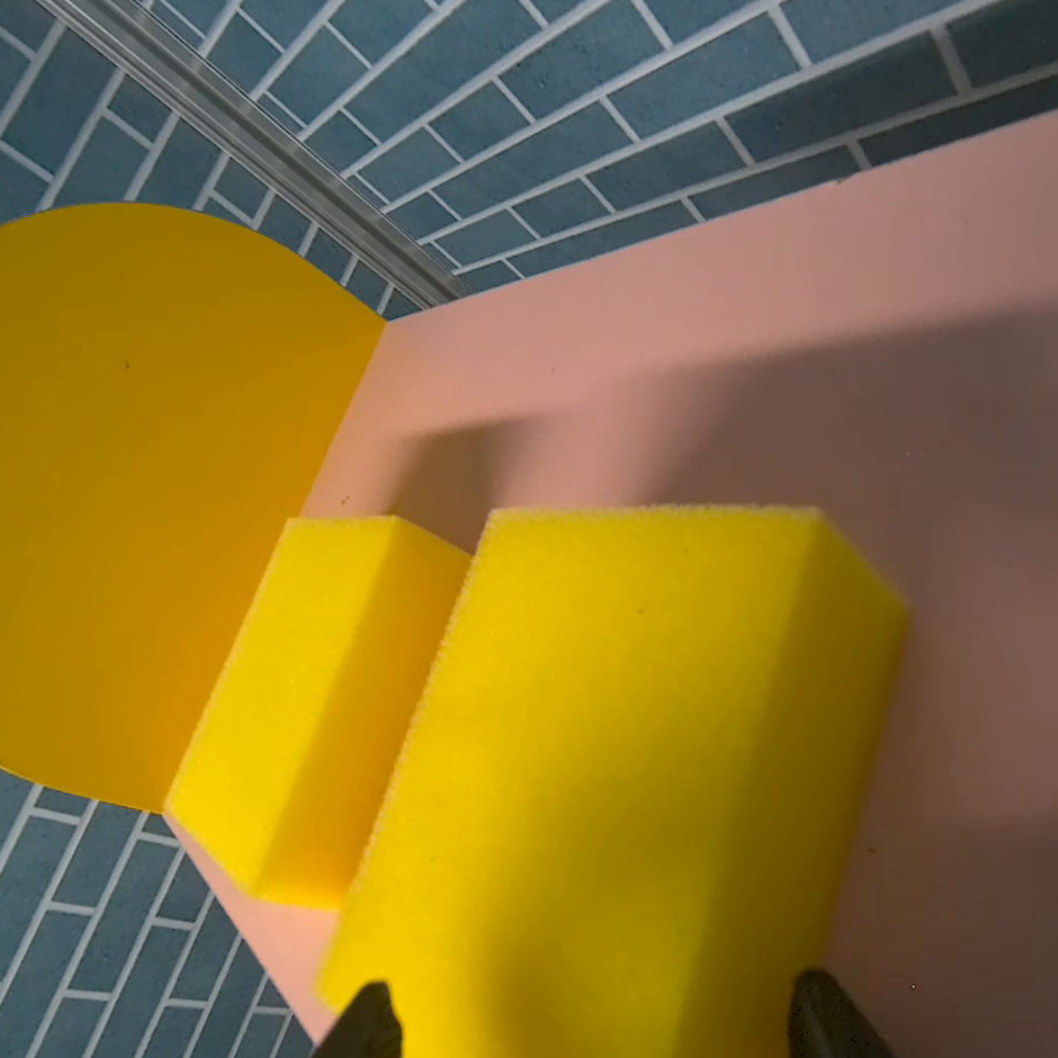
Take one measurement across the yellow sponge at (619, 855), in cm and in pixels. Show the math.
Real span ≈ 7.4 cm
Edge pixels: (386, 798), (831, 907)
Apparent span = √((831 - 386)² + (907 - 798)²) = 458 px
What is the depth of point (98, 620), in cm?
26.5
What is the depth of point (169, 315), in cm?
26.9
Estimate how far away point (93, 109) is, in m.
0.569
